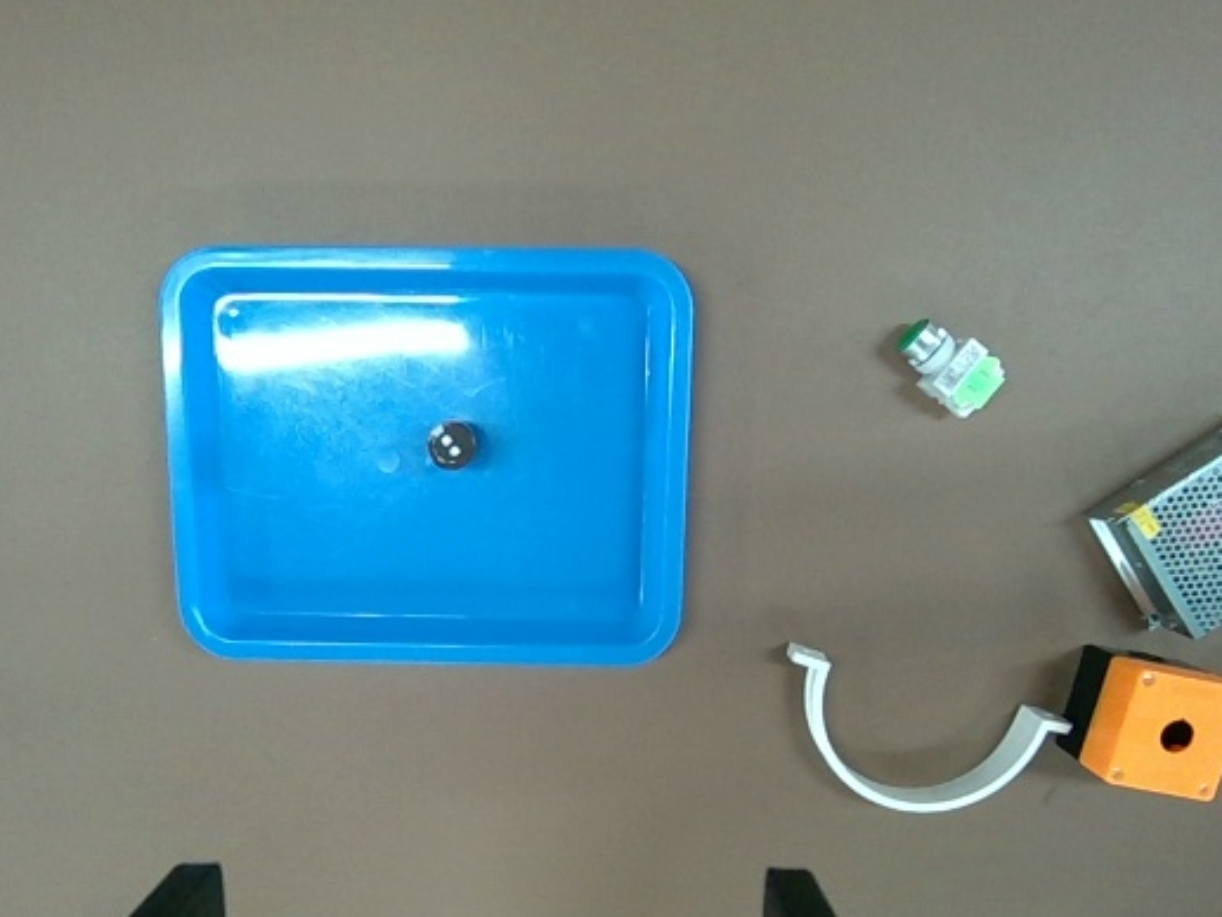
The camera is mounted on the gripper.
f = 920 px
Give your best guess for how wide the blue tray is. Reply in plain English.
Best guess: 0.331 meters.
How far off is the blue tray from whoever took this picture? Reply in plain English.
Looks like 0.622 meters.
